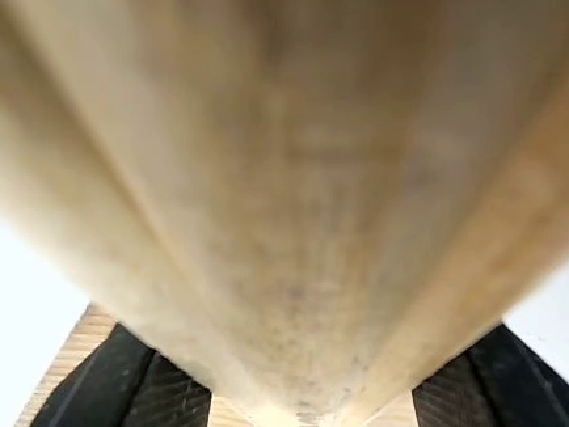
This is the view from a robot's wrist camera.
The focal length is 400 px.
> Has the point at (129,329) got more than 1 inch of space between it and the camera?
yes
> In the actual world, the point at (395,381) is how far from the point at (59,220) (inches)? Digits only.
2
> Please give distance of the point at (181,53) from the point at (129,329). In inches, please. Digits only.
2
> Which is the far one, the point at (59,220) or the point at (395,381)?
point at (395,381)
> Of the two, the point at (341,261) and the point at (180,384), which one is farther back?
point at (180,384)
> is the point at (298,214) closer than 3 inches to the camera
yes
